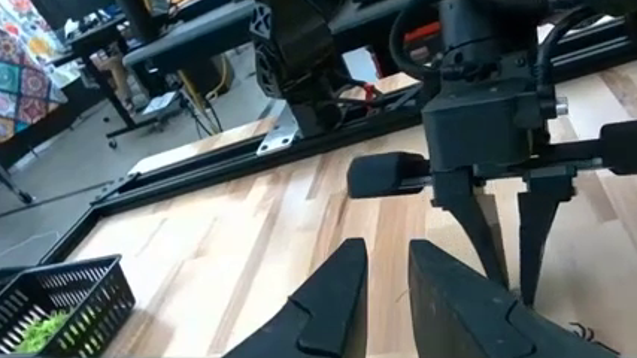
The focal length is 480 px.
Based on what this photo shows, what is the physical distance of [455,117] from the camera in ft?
0.752

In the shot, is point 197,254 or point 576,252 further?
point 197,254

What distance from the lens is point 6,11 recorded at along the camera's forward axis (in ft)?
17.134

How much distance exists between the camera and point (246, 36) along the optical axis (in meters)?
0.909

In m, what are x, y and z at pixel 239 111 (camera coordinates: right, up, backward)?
(-0.590, 0.512, -3.685)

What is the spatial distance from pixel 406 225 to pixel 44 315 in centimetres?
39.8

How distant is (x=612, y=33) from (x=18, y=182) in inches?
214.14

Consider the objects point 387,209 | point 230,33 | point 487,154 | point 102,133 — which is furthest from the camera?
point 102,133

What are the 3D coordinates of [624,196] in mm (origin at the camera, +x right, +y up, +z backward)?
(212, -12, -321)

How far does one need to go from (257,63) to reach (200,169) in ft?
0.599

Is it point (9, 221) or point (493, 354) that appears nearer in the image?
point (493, 354)

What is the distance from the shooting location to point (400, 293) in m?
0.340

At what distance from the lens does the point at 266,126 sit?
2.423ft

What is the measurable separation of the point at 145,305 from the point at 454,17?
382 millimetres

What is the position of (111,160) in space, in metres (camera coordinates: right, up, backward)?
(-1.713, 0.155, -4.097)

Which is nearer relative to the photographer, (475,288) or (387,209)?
(475,288)

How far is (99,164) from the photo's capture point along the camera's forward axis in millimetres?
4165

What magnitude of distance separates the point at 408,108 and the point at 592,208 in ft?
0.817

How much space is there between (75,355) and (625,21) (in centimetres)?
59.1

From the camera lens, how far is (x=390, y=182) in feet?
0.979

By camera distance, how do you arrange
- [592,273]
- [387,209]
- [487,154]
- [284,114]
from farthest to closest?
[284,114], [387,209], [592,273], [487,154]

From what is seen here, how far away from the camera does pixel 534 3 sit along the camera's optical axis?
0.235 metres

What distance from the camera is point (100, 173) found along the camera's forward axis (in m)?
3.961
